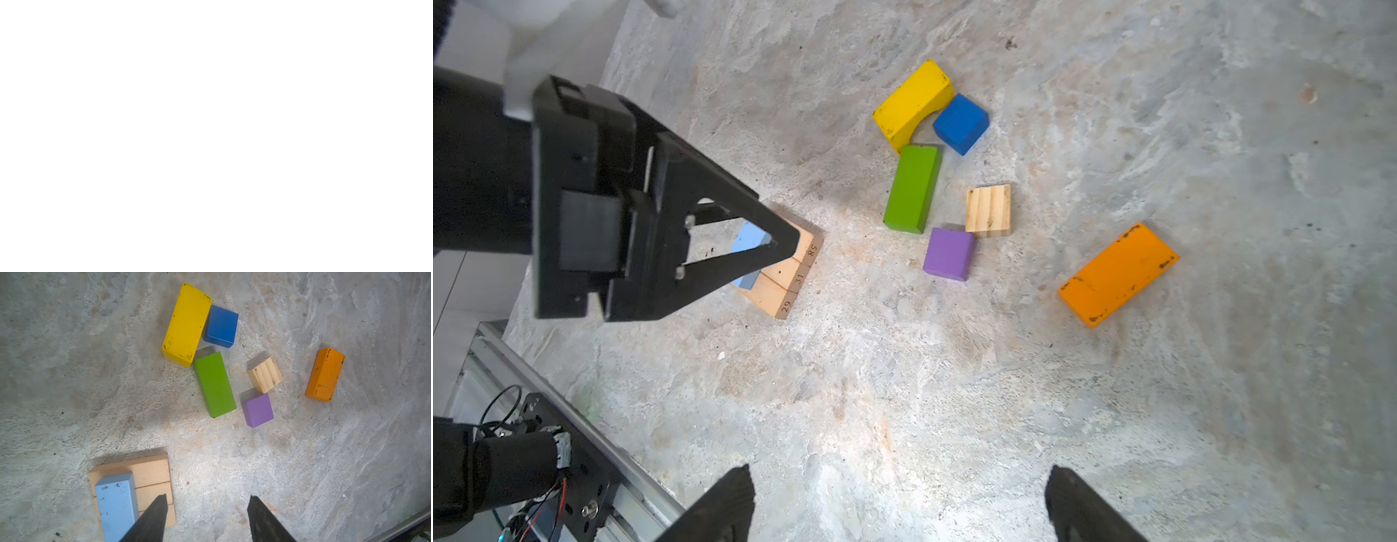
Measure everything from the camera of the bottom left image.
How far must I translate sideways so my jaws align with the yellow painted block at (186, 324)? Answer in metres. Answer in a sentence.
The sideways correction needed to align the end effector with the yellow painted block at (186, 324) is 0.017 metres left.
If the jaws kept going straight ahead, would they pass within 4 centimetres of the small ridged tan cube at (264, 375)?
no
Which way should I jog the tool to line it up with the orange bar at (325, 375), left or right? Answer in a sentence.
From the hand's current position, the orange bar at (325, 375) is to the right.
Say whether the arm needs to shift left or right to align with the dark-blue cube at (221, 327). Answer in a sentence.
The lateral correction needed for the dark-blue cube at (221, 327) is to the right.
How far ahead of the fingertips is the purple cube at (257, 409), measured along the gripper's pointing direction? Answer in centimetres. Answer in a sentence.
The forward distance from the fingertips along the tool axis to the purple cube at (257, 409) is 9.6 centimetres.
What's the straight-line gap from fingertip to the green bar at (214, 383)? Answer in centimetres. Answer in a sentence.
Measured from the fingertips, the green bar at (214, 383) is 10.5 centimetres away.
